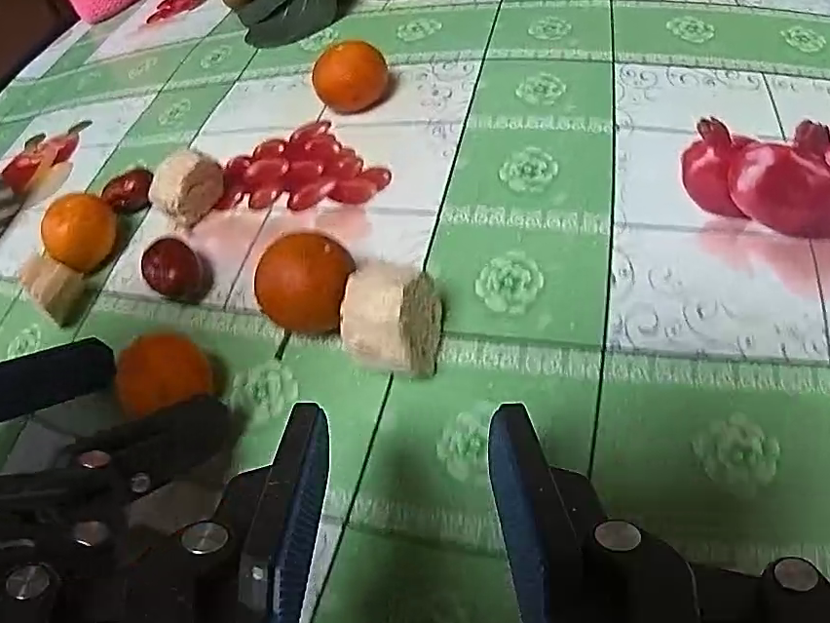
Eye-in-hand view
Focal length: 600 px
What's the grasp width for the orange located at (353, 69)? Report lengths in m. roughly 0.032 meters
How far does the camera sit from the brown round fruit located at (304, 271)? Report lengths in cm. The depth is 17.0 centimeters.
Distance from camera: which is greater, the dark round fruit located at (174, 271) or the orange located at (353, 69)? The orange, it's more distant.
